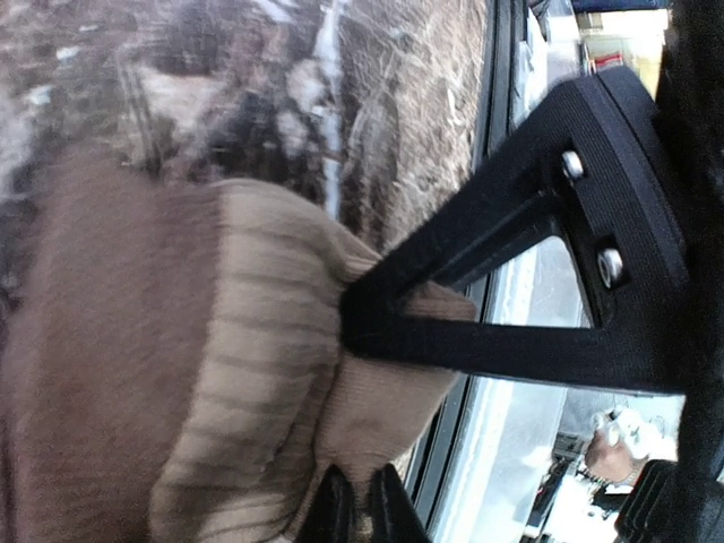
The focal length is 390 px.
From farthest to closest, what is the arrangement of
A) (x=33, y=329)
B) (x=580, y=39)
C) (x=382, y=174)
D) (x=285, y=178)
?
(x=580, y=39), (x=382, y=174), (x=285, y=178), (x=33, y=329)

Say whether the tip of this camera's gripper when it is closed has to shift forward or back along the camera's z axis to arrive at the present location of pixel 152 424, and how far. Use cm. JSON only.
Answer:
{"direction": "back", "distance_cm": 3.5}

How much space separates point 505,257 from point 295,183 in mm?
56

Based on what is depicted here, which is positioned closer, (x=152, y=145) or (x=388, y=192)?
(x=152, y=145)

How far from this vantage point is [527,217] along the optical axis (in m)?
0.081

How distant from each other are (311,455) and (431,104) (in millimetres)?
125

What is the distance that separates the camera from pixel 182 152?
0.217 ft

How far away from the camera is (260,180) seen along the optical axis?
0.081 m

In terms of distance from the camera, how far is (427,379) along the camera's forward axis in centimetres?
9.4

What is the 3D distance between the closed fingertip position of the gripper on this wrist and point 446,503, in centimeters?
13.3

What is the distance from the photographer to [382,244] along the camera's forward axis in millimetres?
118

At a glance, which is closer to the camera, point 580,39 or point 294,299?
point 294,299

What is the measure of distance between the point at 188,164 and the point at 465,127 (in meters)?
0.132

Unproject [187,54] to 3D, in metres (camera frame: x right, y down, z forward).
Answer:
(-0.032, -0.043, 0.063)

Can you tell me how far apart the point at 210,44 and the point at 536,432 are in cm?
44.9

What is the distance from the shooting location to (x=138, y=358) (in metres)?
0.056

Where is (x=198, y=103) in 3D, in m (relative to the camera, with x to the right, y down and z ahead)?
(-0.030, -0.033, 0.067)

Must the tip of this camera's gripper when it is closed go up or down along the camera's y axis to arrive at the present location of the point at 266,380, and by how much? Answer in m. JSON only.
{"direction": "up", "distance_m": 0.032}

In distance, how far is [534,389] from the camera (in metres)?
0.320

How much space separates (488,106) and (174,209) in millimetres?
175

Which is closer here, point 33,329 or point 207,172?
point 33,329

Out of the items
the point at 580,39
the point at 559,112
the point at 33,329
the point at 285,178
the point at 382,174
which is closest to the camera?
the point at 33,329

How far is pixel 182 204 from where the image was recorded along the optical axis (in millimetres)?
63

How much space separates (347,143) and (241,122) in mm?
35

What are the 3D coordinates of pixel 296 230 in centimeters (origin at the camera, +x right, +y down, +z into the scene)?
(-1.2, -0.9, 8.0)

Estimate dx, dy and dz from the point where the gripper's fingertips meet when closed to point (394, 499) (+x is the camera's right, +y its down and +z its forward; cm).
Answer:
(0.6, -0.7, -2.2)

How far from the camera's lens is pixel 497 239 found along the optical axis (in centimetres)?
8.5
